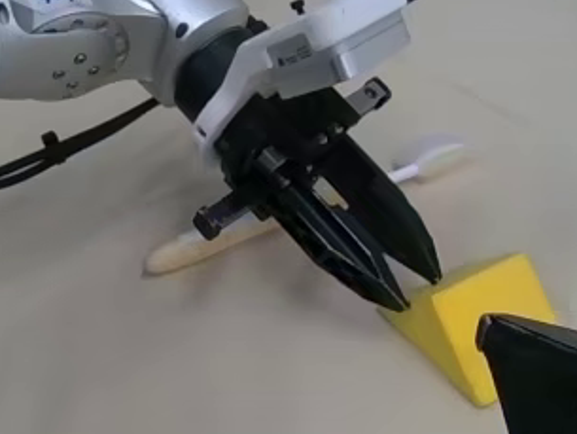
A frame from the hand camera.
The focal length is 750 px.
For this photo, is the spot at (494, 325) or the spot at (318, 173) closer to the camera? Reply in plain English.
Looking at the spot at (494, 325) and the spot at (318, 173), the camera sits closer to the spot at (494, 325).

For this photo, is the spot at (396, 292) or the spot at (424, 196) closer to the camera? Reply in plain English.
Looking at the spot at (396, 292) and the spot at (424, 196), the camera sits closer to the spot at (396, 292).

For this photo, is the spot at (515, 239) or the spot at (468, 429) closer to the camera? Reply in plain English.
Looking at the spot at (515, 239) and the spot at (468, 429), the camera sits closer to the spot at (468, 429).

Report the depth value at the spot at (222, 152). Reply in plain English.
The z-distance from the camera to the spot at (222, 152) is 12.6 in.

